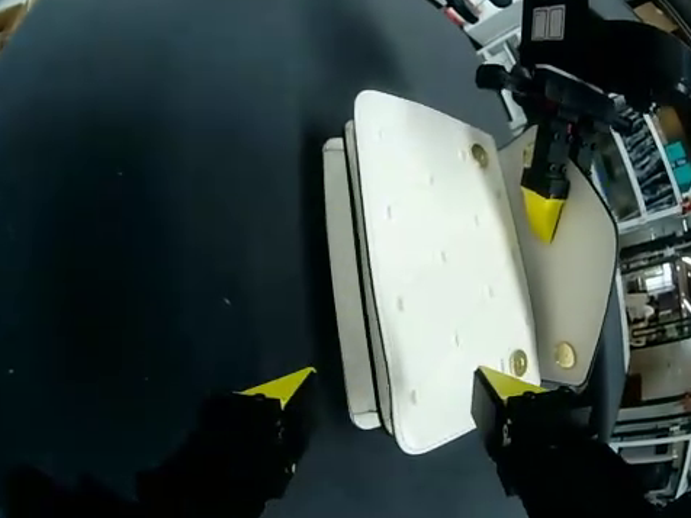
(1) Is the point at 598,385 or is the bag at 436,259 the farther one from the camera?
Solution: My answer is the point at 598,385.
